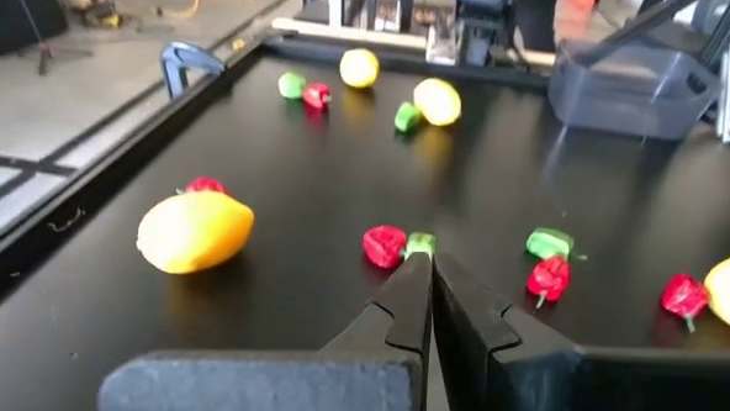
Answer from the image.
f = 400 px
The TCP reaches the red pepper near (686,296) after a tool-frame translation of 213 millimeters to the right, 117 millimeters down and 168 millimeters forward.
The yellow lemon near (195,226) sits 232 millimeters from the gripper's fingertips.
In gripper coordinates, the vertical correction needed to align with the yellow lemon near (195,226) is 57 millimeters down.
